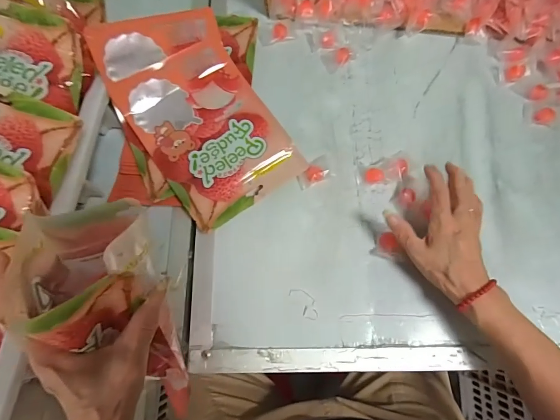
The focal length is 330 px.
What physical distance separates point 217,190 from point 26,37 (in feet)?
0.807

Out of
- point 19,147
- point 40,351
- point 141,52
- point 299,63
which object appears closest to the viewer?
point 40,351

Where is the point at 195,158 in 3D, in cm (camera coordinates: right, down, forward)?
(-10.5, -6.5, 42.0)

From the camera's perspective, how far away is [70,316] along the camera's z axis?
0.194 m

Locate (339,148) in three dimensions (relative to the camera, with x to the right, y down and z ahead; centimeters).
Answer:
(7.9, -8.1, 43.5)

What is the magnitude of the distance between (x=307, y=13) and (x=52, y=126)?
361 mm

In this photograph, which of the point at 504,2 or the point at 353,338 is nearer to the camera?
the point at 353,338

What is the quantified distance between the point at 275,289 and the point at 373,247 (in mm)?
130

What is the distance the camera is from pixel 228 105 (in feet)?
1.440

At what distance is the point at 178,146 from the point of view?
0.425 meters

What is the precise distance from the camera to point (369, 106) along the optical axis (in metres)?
0.453

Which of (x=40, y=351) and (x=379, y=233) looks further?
(x=379, y=233)

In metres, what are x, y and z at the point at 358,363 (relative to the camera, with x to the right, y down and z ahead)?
(0.088, 0.171, 0.361)

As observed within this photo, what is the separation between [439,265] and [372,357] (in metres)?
0.127

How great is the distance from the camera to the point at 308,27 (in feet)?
1.624

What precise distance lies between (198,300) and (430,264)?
0.875 feet

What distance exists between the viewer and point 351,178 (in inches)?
16.66

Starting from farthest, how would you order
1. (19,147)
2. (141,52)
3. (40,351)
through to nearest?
(141,52) > (19,147) > (40,351)

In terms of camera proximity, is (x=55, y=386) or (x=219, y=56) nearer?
(x=55, y=386)

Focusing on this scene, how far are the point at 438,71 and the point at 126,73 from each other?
41.9cm

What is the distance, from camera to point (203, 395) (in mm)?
497

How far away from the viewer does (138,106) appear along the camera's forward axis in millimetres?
422

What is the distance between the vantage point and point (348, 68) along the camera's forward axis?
474 millimetres
